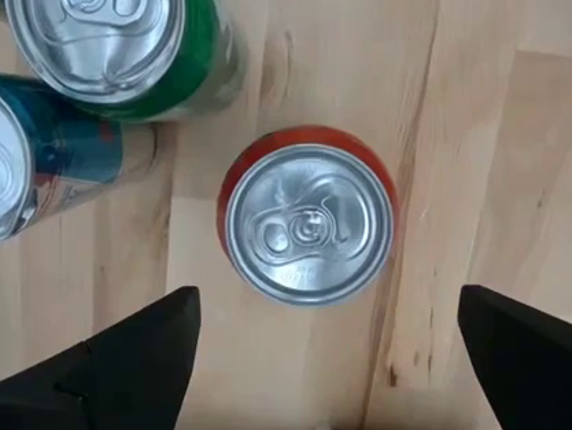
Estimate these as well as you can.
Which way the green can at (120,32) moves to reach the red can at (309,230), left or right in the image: right.
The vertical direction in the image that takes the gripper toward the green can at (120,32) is up.
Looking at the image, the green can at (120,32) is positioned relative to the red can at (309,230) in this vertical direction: up.
